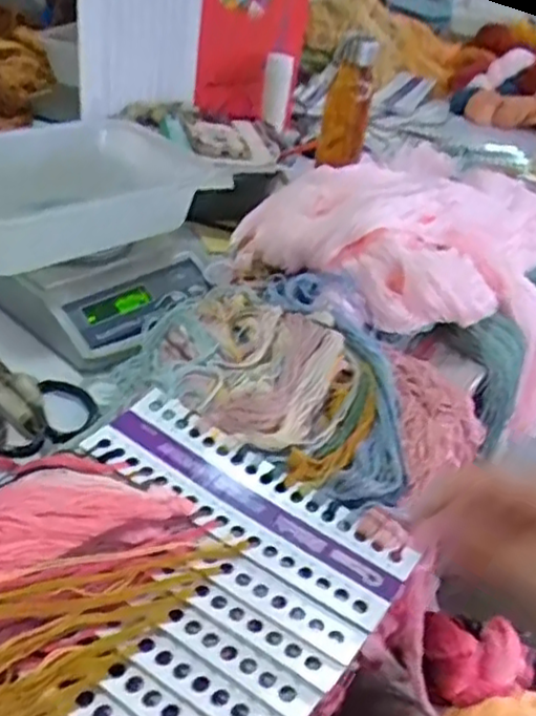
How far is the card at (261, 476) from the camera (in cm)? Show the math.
Edges: (114, 419), (395, 597)
Physical span ≈ 23.5 cm
Span in pixels = √((395 − 114)² + (597 − 419)²) = 333 px
Focal length ≈ 720 px
Depth = focal length × physical span ÷ span in pixels = 720 × 23.5 ÷ 333 = 50.8 cm
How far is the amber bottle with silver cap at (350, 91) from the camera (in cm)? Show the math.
Edges: (361, 33), (334, 167)
Physical span ≈ 19.3 cm
Span in pixels = √((361 − 334)² + (167 − 33)²) = 137 px
Depth = focal length × physical span ÷ span in pixels = 720 × 19.3 ÷ 137 = 101.4 cm
